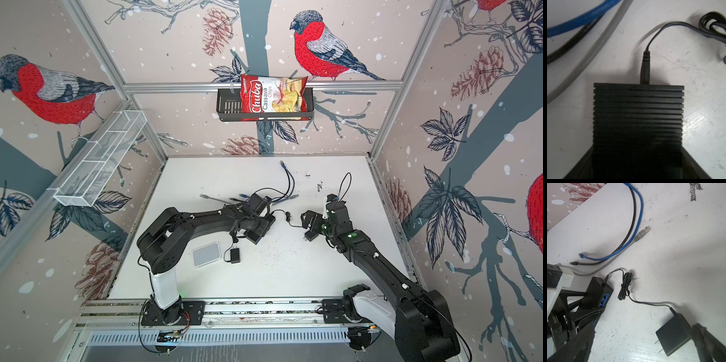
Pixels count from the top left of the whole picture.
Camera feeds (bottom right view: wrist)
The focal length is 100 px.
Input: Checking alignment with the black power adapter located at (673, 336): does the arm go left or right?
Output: Right, I think.
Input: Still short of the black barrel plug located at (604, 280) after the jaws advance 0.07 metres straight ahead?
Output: yes
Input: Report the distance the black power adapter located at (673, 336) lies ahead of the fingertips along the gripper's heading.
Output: That'd be 0.031 metres.
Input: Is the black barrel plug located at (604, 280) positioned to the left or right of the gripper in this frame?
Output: Left, that's it.
